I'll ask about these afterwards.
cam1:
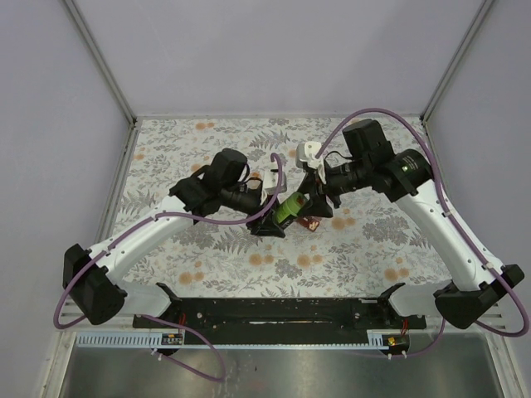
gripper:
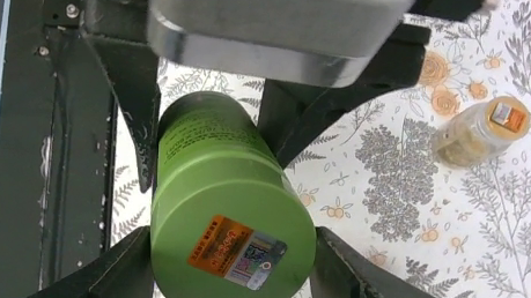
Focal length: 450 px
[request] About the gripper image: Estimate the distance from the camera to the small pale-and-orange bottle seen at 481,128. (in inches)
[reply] 15.1
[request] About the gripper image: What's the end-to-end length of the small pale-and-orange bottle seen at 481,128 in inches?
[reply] 3.9
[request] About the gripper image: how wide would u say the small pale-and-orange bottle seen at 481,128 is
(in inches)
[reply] 1.9
